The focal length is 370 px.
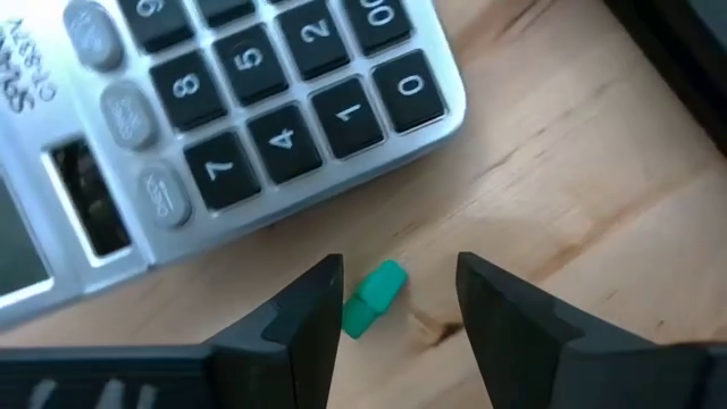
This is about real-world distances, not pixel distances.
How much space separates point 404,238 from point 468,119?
4.1cm

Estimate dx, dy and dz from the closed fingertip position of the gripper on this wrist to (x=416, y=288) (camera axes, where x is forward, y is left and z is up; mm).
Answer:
(7, -4, -8)

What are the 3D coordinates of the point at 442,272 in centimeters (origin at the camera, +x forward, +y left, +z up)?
(11.5, -2.2, -2.1)

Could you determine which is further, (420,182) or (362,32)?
(420,182)

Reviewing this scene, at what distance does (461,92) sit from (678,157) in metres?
0.067

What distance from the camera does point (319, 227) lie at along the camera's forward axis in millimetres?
119

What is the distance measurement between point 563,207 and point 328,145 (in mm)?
72

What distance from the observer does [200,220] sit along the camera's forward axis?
0.095 meters

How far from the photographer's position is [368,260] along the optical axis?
11.8cm

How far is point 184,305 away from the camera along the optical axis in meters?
0.128

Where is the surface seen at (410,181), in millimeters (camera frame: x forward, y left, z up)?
(114, -12, 7)

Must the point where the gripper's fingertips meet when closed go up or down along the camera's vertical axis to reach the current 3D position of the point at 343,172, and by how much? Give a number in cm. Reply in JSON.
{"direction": "up", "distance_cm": 2.7}

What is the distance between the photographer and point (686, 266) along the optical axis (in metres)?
0.105

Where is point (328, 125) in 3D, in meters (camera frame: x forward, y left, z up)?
(0.092, 0.011, 0.020)

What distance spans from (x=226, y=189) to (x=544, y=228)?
0.091 m

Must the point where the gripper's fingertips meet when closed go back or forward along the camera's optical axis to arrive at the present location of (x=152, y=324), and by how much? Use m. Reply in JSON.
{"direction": "forward", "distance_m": 0.021}

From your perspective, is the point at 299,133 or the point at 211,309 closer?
the point at 299,133

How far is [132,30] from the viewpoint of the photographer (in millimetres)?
93

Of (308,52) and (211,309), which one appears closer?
(308,52)

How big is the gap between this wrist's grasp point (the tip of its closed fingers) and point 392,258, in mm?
9

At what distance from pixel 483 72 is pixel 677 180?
0.208ft

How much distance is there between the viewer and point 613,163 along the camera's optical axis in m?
0.106

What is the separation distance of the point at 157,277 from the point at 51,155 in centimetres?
5.2

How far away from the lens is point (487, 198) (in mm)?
111

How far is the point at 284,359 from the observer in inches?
2.13
